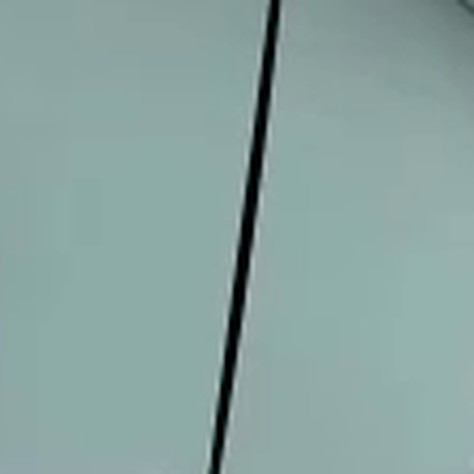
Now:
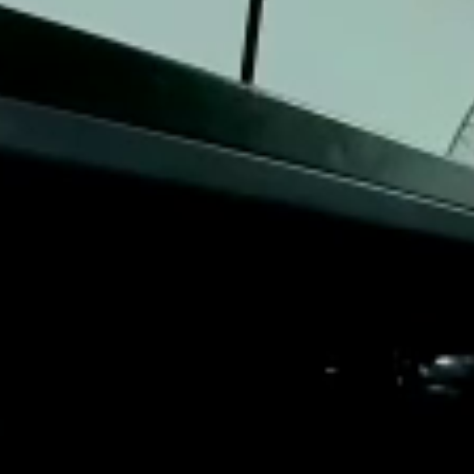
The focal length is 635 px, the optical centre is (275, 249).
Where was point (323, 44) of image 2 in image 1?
[326, 198]
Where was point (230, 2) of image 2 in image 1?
[233, 165]
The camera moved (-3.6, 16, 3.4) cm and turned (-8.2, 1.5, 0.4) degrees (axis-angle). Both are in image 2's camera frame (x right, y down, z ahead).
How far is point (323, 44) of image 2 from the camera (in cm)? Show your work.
Same point in image 1: (326, 198)
Lens distortion: too large to triangulate
Estimated depth ≈ 162.6 cm
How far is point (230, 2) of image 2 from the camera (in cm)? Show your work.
Same point in image 1: (233, 165)
Lens distortion: too large to triangulate
Estimated depth ≈ 139.6 cm
